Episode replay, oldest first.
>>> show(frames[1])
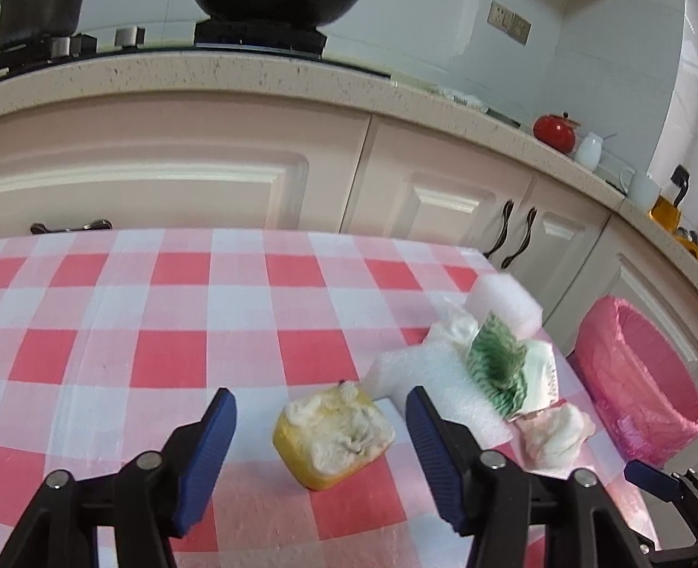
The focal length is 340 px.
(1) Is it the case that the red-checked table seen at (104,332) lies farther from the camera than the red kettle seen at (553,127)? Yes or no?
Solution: no
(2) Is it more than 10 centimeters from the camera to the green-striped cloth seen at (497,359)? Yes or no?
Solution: yes
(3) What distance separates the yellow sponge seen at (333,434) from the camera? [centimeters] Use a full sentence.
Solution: The z-distance from the camera to the yellow sponge seen at (333,434) is 17.9 centimeters.
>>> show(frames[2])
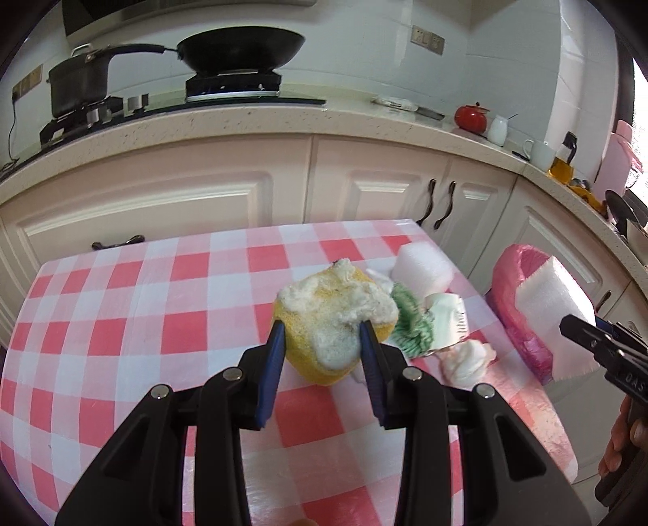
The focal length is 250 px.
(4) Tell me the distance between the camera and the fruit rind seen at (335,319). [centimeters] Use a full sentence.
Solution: In camera coordinates, the fruit rind seen at (335,319) has a depth of 12.5 centimeters.
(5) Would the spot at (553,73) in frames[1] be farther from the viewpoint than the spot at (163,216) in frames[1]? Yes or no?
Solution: yes
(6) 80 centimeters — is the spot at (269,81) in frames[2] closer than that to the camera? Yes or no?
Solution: yes
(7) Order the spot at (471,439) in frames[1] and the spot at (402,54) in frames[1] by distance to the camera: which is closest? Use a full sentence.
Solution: Between the spot at (471,439) in frames[1] and the spot at (402,54) in frames[1], the one closer to the camera is the spot at (471,439) in frames[1].
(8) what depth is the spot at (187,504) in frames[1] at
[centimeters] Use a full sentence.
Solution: The camera sees the spot at (187,504) in frames[1] at a depth of 5.9 centimeters.
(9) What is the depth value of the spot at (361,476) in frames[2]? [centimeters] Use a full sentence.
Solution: The scene depth at the spot at (361,476) in frames[2] is 15.7 centimeters.
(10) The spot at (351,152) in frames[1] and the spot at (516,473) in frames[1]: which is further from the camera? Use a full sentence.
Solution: Comparing how far the spot at (351,152) in frames[1] and the spot at (516,473) in frames[1] are from the camera, the farther is the spot at (351,152) in frames[1].
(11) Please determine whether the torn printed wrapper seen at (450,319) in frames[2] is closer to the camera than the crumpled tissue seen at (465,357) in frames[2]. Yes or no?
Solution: no
